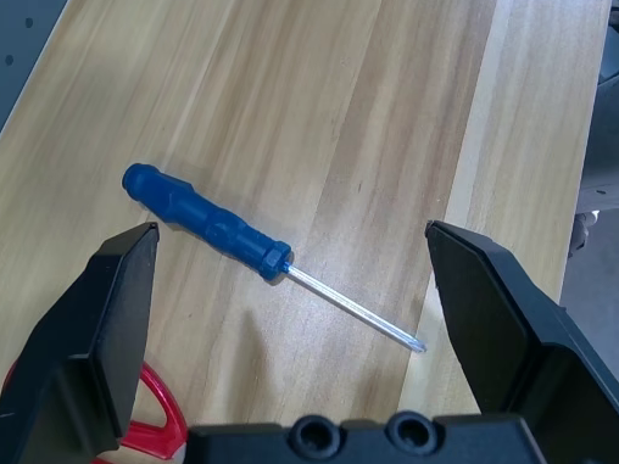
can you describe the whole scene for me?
a wooden tabletop with visible grain fills most of the view, with a screwdriver lying diagonally across it. black gripper jaws come in from the bottom left and right, and a curved red loop peeks out by the left one. there's a grey panel at the top left corner and a darker area past the table's edge on the right.
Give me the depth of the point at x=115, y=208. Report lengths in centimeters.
23
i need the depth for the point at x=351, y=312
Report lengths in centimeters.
22
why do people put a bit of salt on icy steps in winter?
salt lowers the freezing point of water, so it helps the ice melt.
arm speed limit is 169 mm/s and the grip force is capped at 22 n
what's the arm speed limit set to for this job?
the arm speed limit is 169 mm/s.
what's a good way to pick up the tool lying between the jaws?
grip it around the thick handle, since that's easier to hold securely than the thin metal shaft.
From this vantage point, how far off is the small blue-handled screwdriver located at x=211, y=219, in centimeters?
21
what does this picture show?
a blue-handled screwdriver lying on a wooden surface between two black gripper jaws.
